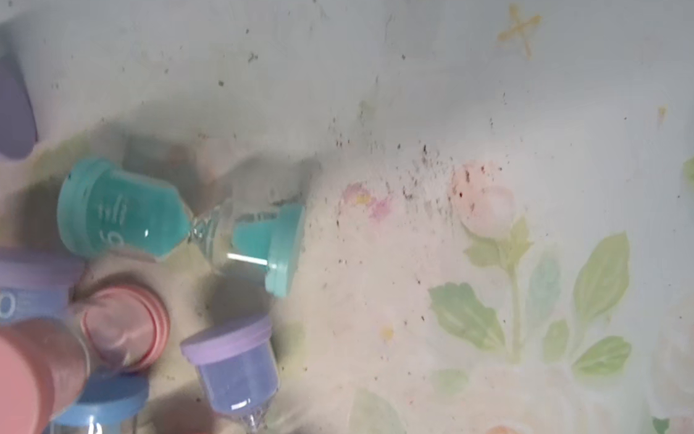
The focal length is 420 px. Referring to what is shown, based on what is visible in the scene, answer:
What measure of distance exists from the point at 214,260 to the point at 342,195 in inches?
2.95

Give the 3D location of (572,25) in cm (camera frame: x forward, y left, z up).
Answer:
(24.1, -12.9, 10.0)

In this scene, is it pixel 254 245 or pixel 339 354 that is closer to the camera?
pixel 254 245

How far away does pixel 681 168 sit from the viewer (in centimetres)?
24.4

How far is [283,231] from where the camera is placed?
0.190 metres

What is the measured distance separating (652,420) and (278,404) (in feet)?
0.759

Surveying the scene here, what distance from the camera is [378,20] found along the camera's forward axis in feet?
0.772

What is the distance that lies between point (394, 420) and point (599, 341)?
0.132 m

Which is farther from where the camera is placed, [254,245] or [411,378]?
[411,378]

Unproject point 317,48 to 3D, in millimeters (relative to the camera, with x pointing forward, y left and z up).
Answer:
(233, 15, 83)

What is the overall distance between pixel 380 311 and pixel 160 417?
135mm

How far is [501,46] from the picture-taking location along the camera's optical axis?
239mm

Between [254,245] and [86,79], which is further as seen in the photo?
[86,79]

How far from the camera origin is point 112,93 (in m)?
0.229

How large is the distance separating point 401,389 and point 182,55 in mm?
207

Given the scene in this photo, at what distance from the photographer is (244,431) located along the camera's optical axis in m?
0.229

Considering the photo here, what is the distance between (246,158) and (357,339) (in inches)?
4.38

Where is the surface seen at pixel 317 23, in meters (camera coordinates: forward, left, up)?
(0.234, 0.015, 0.095)

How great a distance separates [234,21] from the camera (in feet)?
0.760

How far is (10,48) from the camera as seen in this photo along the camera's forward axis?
22.7cm

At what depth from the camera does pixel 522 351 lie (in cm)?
23.6
